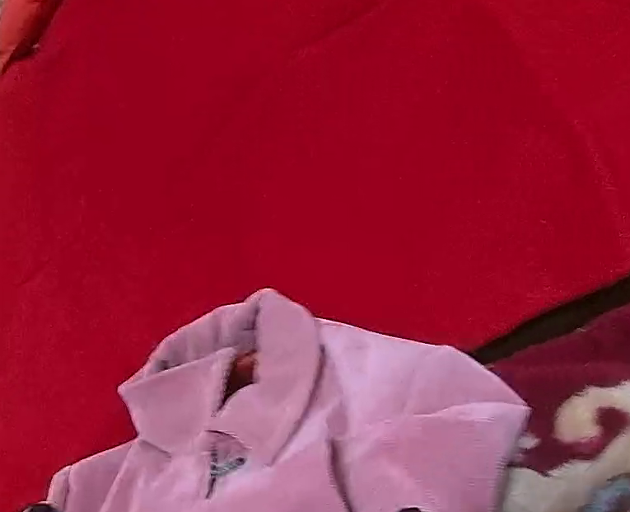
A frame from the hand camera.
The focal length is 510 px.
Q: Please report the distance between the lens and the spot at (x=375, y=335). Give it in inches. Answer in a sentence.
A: The spot at (x=375, y=335) is at a depth of 12.1 inches.
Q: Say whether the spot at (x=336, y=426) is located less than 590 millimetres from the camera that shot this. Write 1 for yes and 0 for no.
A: 1
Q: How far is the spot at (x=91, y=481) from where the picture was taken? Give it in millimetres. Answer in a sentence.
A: The range from the camera to the spot at (x=91, y=481) is 361 millimetres.
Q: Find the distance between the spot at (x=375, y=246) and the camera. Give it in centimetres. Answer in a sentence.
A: Along the camera's viewing axis, the spot at (x=375, y=246) is 35.2 centimetres out.
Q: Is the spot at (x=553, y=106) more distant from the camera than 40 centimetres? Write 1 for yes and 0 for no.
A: 0
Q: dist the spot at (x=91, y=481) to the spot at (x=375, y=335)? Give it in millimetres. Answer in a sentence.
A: The estimated distance from the spot at (x=375, y=335) to the spot at (x=91, y=481) is 267 millimetres.
